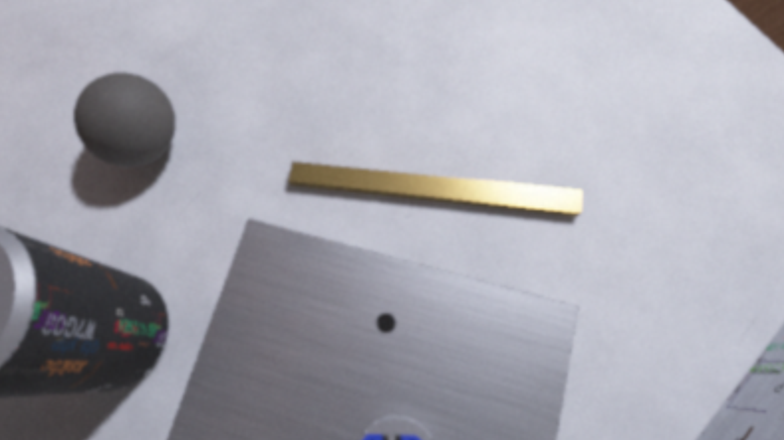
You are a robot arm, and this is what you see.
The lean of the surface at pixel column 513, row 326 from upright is 90°.
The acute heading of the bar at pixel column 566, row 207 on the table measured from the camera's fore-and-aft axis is 80°.
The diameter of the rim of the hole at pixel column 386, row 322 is 10 mm.
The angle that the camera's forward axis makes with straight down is 17°.
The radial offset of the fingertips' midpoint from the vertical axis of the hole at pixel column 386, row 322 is 46 mm.
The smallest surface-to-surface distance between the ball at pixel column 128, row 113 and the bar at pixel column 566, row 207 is 75 mm.
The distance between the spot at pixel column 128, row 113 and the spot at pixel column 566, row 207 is 252 mm.
